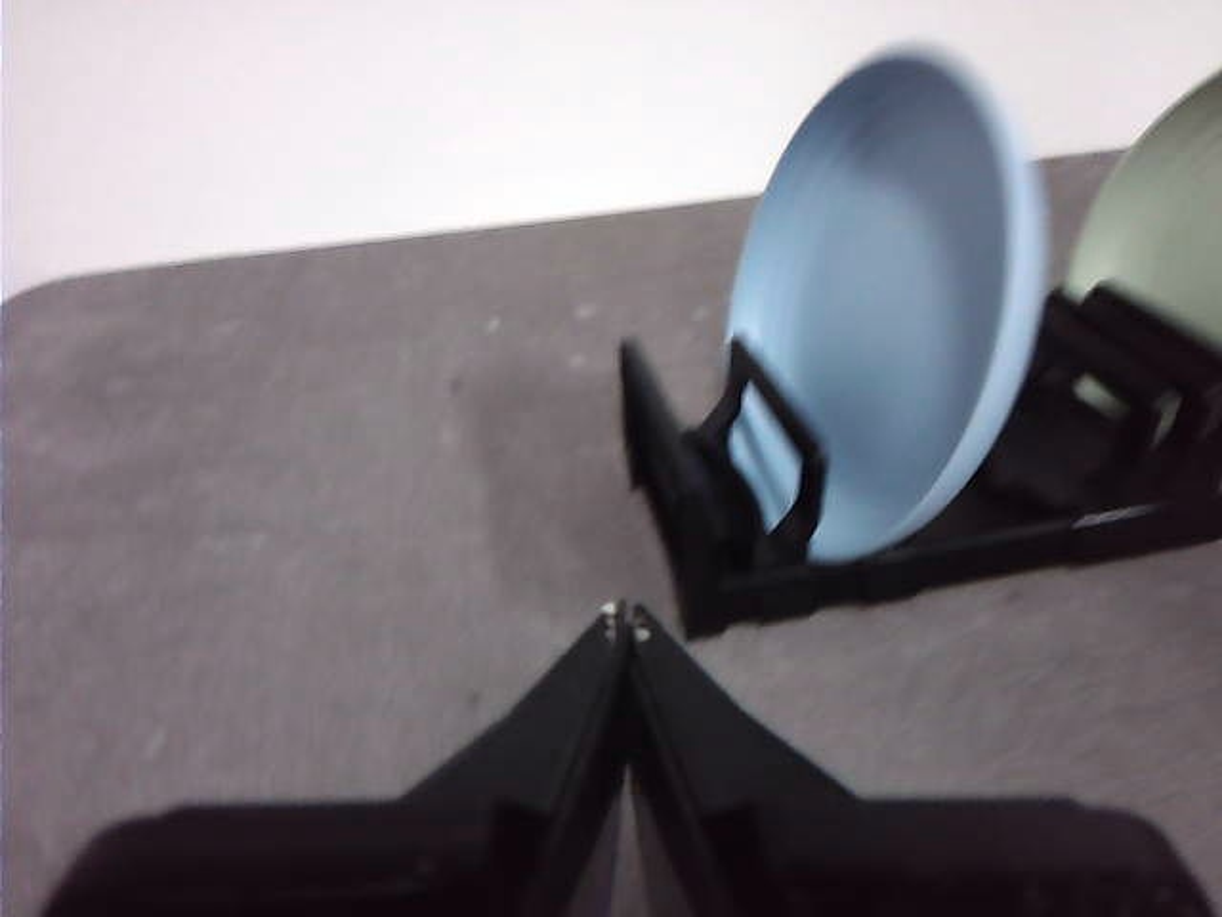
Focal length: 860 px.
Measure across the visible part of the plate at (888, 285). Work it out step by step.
Real size ≈ 18.1 cm
Edge pixels: (813, 557), (954, 63)
Size in the image = √((954 - 813)² + (557 - 63)²) = 514 px
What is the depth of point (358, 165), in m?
0.717
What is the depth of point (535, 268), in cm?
66.9
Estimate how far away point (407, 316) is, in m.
0.611
